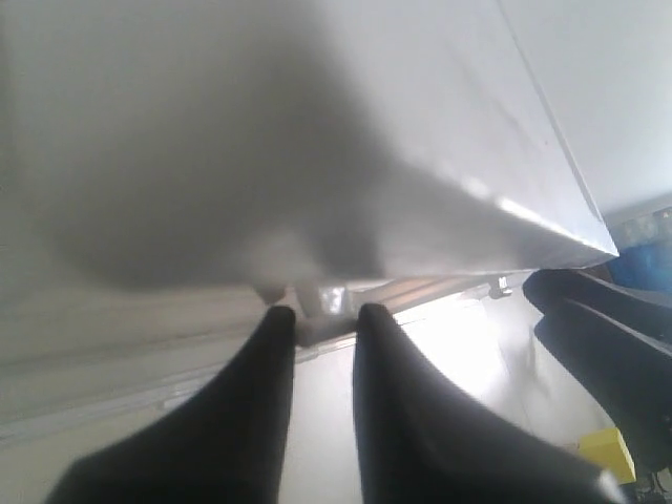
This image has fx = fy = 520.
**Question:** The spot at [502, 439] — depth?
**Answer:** 6.5 centimeters

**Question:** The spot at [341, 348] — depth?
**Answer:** 45.7 centimeters

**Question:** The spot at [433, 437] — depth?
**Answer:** 6.5 centimeters

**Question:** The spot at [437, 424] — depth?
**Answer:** 6.9 centimeters

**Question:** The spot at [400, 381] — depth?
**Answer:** 8.3 centimeters

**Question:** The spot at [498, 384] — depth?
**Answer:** 75.1 centimeters

